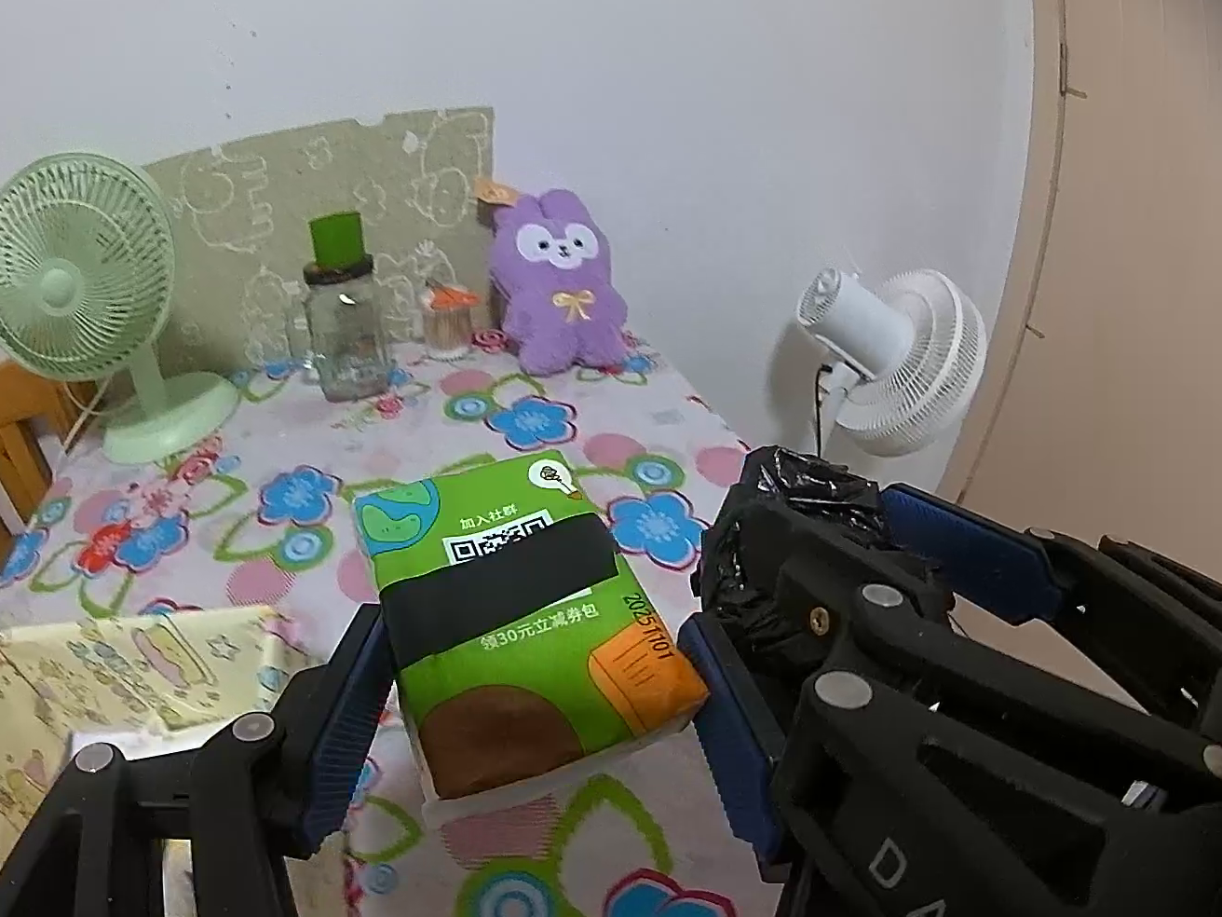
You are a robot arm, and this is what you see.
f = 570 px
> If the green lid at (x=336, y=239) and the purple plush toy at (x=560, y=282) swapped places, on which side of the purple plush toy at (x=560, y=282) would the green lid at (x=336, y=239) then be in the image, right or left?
right
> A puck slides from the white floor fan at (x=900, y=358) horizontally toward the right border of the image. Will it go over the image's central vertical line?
no
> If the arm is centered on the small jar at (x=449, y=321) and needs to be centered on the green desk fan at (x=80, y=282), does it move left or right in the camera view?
left
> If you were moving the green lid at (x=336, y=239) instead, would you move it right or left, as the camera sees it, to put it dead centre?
right
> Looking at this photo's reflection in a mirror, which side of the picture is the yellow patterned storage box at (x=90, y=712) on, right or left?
right
